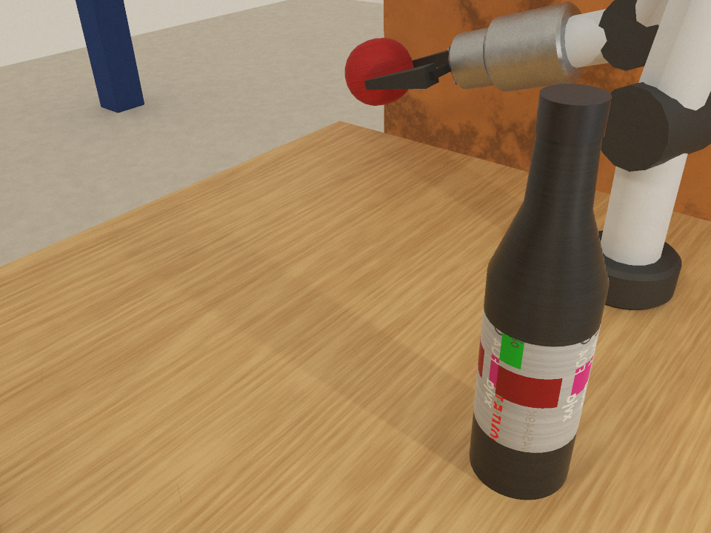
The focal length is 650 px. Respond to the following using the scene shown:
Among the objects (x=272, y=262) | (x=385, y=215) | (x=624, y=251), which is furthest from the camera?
(x=385, y=215)

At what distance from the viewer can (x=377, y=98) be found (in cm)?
75.8

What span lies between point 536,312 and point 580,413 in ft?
0.285

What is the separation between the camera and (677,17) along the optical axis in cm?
42.7

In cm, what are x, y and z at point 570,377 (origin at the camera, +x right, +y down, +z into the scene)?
(11.0, 5.7, 33.4)

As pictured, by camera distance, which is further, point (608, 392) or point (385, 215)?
point (385, 215)

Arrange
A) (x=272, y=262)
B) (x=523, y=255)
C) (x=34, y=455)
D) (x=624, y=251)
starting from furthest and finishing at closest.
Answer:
(x=272, y=262)
(x=624, y=251)
(x=34, y=455)
(x=523, y=255)

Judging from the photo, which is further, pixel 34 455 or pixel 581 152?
pixel 34 455

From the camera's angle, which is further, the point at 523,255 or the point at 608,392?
the point at 608,392

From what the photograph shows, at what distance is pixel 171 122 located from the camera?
3.301m

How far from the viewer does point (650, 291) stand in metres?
0.520

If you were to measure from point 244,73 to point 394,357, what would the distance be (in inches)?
149.30

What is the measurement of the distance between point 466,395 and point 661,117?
0.763 feet

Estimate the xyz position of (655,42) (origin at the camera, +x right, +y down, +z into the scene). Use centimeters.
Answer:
(20.6, -15.4, 45.1)

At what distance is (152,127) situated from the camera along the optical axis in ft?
10.646

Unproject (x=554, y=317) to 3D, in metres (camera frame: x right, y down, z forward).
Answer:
(0.094, 0.024, 0.311)

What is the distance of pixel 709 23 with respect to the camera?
417 millimetres

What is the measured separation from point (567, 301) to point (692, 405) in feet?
0.662

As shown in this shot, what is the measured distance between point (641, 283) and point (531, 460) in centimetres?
22.0

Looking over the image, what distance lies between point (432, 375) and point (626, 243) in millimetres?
192

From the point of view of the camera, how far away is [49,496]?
1.290 feet

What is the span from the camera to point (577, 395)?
0.346 meters

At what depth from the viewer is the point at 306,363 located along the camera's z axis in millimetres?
490
